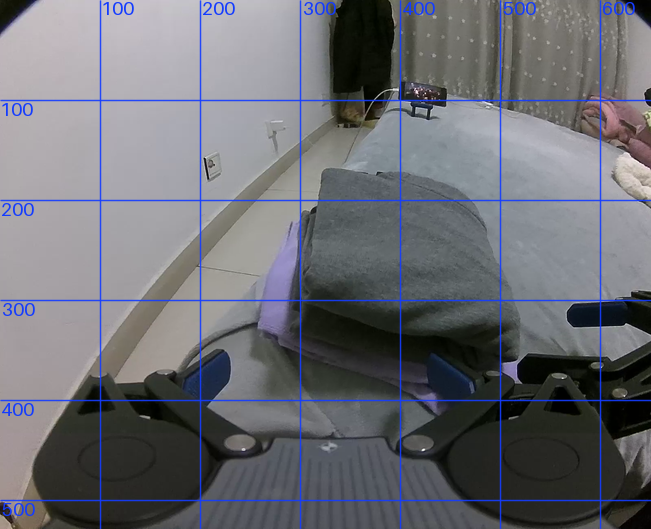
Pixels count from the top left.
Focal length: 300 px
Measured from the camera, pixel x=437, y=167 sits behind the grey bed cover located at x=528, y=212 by 86mm.
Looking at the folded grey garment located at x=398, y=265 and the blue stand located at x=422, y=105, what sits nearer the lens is the folded grey garment.
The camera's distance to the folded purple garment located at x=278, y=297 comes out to 191mm.
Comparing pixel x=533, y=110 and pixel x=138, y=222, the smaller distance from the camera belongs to pixel x=138, y=222.
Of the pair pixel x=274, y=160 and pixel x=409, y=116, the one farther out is pixel x=274, y=160.
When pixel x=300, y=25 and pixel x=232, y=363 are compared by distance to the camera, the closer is pixel x=232, y=363.
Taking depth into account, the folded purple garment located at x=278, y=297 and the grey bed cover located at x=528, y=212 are 400mm apart.
